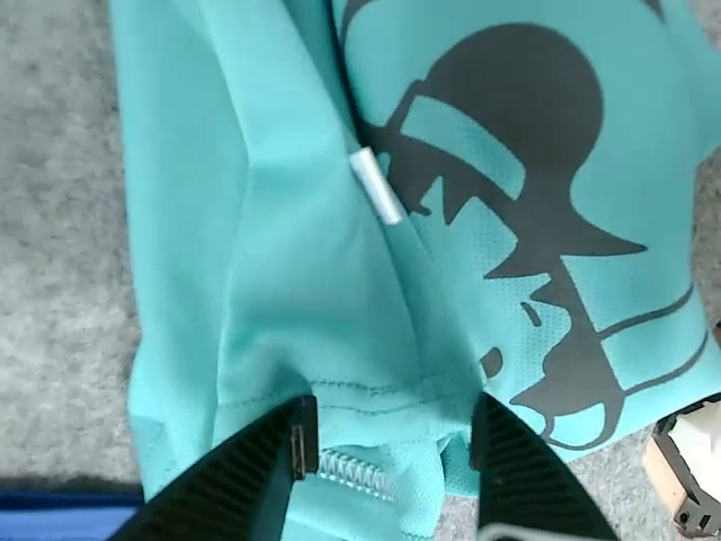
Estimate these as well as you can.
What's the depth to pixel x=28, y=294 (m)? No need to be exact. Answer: 0.15 m.
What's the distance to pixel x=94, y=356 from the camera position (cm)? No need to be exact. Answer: 16 cm.
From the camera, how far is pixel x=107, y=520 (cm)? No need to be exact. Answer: 18 cm.
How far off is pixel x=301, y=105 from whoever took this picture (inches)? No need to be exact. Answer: 5 in.
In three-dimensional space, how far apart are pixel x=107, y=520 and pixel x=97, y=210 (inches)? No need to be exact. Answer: 4 in.
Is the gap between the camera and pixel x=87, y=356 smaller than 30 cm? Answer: Yep.
